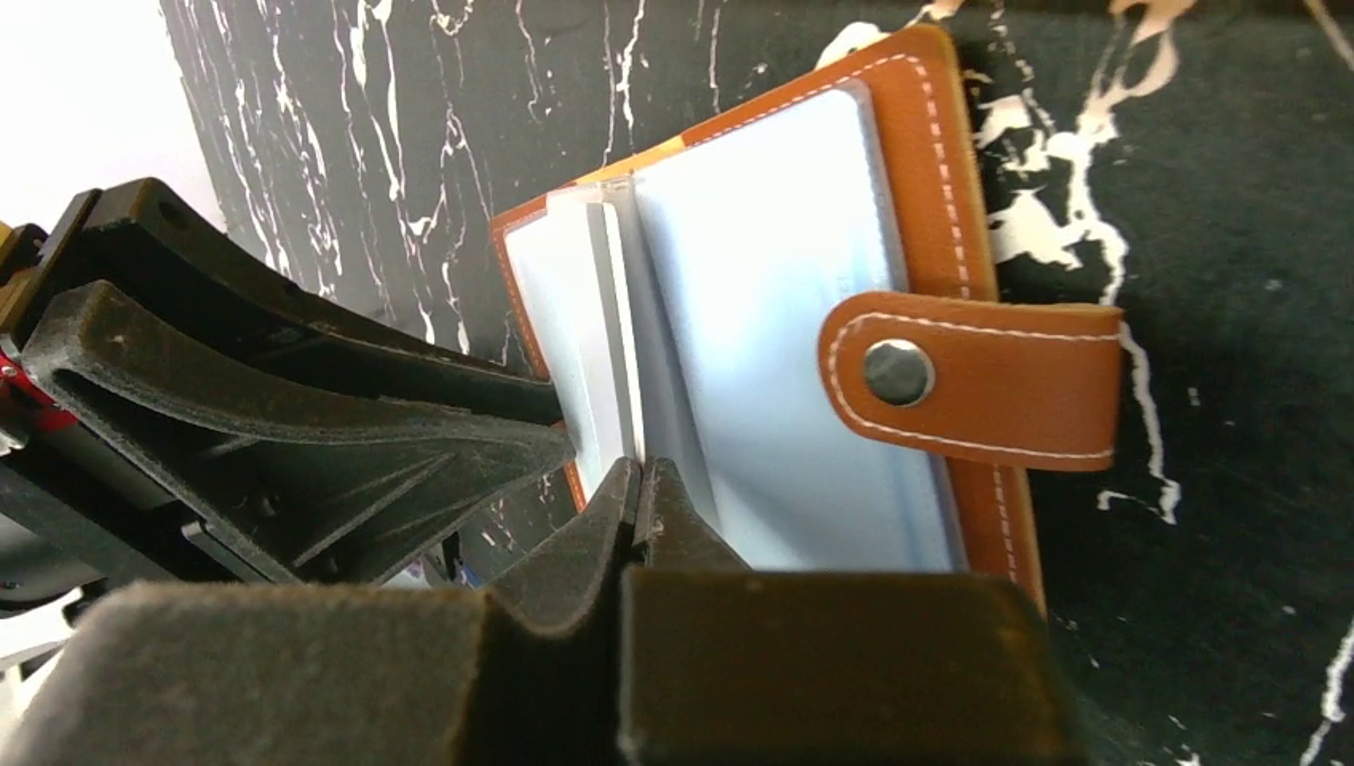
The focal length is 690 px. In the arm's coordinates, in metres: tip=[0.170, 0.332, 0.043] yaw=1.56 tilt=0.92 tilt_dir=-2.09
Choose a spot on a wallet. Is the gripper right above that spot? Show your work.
Wallet: at (882, 307)
Going straight down, the gripper lands at: (696, 445)
Error right in the picture ≈ 0.050 m
Error up in the picture ≈ 0.051 m
Picture right, in the arm's axes = (cos(yaw), sin(yaw)) = (cos(1.56), sin(1.56)) = (0.011, 1.000)
Picture up, in the arm's axes = (-sin(yaw), cos(yaw)) = (-1.000, 0.011)
Move = error right × picture right + error up × picture up = 0.050 × (0.011, 1.000) + 0.051 × (-1.000, 0.011) = (-0.050, 0.051) m
Target = tip + move = (0.170, 0.332) + (-0.050, 0.051) = (0.120, 0.383) m
Length of the move = √((-0.050)² + 0.051²) = 0.071 m
Lined up (within 0.02 m)? 0.071 ≥ 0.02, so no
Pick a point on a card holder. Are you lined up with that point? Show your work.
Card holder: at (1017, 410)
Going straight down, the gripper lands at: (696, 445)
Error right in the picture ≈ 0.070 m
Error up in the picture ≈ 0.041 m
Picture right, in the arm's axes = (cos(yaw), sin(yaw)) = (cos(1.56), sin(1.56)) = (0.011, 1.000)
Picture up, in the arm's axes = (-sin(yaw), cos(yaw)) = (-1.000, 0.011)
Move = error right × picture right + error up × picture up = 0.070 × (0.011, 1.000) + 0.041 × (-1.000, 0.011) = (-0.040, 0.070) m
Target = tip + move = (0.170, 0.332) + (-0.040, 0.070) = (0.130, 0.402) m
Length of the move = √((-0.040)² + 0.070²) = 0.081 m
Lined up (within 0.02 m)? 0.081 ≥ 0.02, so no
